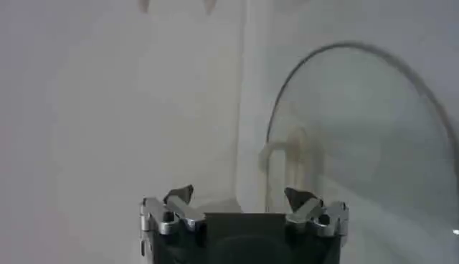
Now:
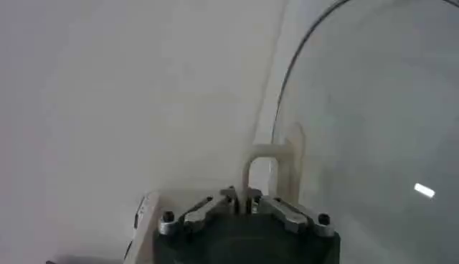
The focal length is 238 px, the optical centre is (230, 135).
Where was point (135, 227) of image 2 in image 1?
[143, 254]
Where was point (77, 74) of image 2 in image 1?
[63, 122]
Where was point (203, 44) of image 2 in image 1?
[177, 75]
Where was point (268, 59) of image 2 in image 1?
[236, 78]
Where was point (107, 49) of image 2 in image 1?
[89, 94]
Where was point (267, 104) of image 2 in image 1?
[243, 117]
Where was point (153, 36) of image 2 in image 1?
[131, 75]
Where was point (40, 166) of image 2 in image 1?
[33, 219]
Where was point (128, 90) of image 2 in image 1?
[114, 128]
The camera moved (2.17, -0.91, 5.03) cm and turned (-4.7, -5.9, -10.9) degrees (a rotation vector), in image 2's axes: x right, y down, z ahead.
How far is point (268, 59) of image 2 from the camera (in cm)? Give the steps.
In image 1: (236, 78)
Lens distortion: small
Corrected for the turn = (236, 78) rotated by (4.7, 5.9, 10.9) degrees = (274, 61)
Disparity in x = 274 - 268 = 6 px, too small to triangulate
Depth by eye: about 48.3 cm
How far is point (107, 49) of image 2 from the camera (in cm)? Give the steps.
In image 1: (89, 94)
Lens distortion: small
Corrected for the turn = (89, 94) rotated by (4.7, 5.9, 10.9) degrees = (129, 53)
Disparity in x = 129 - 107 = 22 px
Pixels from centre = 129 - 230 = -101 px
Depth = (focal length * move right - pixels from centre * move ahead) / disparity = (238 * 2.17 - (-101) * 5.03) / 22 = (516.46 - (-508.03)) / 22 = 1024.49 / 22 = 46.6 cm
